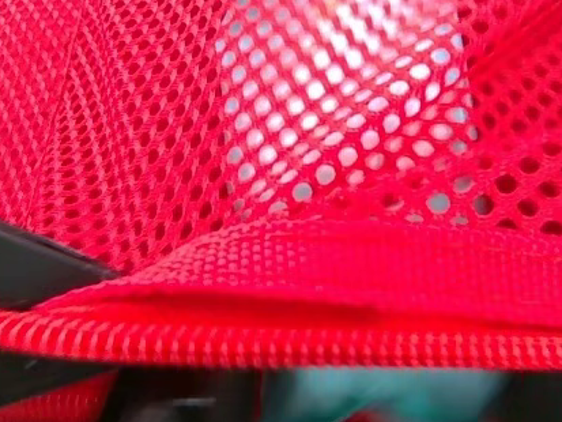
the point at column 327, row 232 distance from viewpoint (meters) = 0.061
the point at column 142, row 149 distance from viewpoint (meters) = 0.108
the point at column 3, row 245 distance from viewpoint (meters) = 0.066
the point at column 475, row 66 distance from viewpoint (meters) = 0.090
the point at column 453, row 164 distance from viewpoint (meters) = 0.080
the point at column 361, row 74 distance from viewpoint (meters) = 0.092
